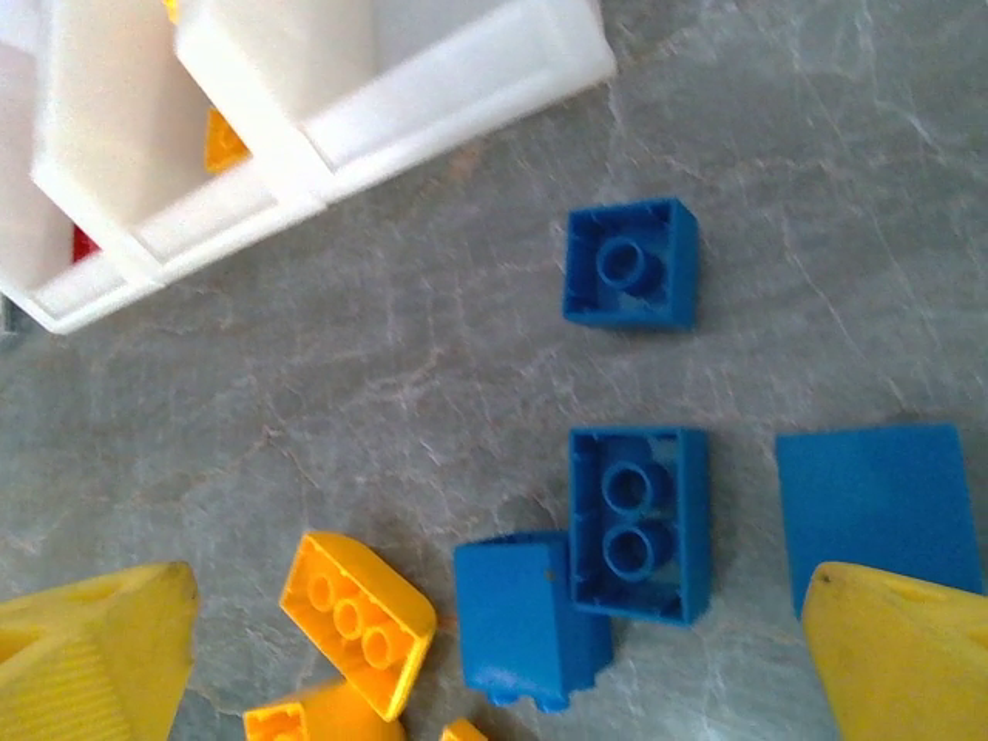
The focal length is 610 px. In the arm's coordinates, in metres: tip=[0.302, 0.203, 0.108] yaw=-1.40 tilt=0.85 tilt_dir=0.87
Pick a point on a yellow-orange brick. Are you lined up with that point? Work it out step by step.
Yellow-orange brick: pixel (355, 618)
Where the gripper would land if it went straight down: (667, 543)
Error right in the image ≈ -0.116 m
Error up in the image ≈ -0.036 m
Image right, in the arm's axes = (cos(yaw), sin(yaw)) = (cos(-1.40), sin(-1.40)) = (0.170, -0.985)
Image up, in the arm's axes = (-sin(yaw), cos(yaw)) = (0.985, 0.170)
Move = error right × image right + error up × image up = -0.116 × (0.170, -0.985) + (-0.036) × (0.985, 0.170) = (-0.055, 0.108) m
Goal = tip + move = (0.302, 0.203) + (-0.055, 0.108) = (0.247, 0.311) m
Distance to move = √((-0.055)² + 0.108²) = 0.121 m
Lined up (within 0.02 m)? 0.121 ≥ 0.02, so no
